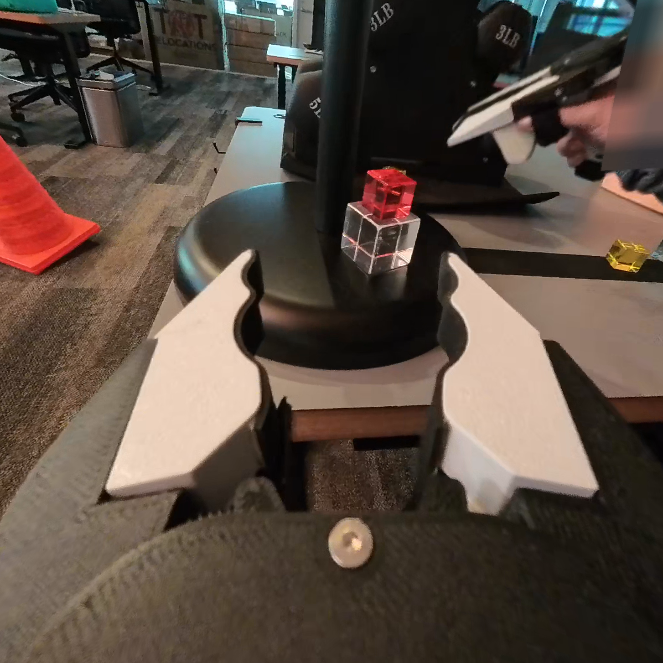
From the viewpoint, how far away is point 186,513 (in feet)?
0.211

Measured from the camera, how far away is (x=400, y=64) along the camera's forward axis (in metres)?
0.403

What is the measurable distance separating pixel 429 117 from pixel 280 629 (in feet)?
1.733

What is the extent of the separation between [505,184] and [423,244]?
327 millimetres

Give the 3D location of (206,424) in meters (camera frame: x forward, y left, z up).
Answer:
(0.075, 0.023, -0.017)

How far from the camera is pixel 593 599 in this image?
0.154 feet

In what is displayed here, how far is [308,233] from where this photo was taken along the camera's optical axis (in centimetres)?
29.1

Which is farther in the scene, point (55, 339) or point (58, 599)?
point (55, 339)

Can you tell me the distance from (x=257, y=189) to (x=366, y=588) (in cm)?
35.0

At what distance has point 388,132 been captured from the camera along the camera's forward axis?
0.458m

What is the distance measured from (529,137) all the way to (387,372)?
0.867ft

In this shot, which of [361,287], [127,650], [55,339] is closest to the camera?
[127,650]

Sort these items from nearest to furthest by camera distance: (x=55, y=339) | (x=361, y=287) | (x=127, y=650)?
(x=127, y=650)
(x=361, y=287)
(x=55, y=339)

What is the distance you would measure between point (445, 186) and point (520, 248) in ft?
0.527

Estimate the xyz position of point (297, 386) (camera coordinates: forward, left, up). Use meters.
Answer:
(0.222, 0.018, -0.030)

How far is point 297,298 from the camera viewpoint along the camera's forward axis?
0.230 metres

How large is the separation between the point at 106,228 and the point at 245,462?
190.4cm

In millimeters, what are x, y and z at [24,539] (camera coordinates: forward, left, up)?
(61, 44, -30)

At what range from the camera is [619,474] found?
0.062 meters

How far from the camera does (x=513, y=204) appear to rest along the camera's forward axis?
1.498 feet

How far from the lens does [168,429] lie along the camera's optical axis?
0.074 metres
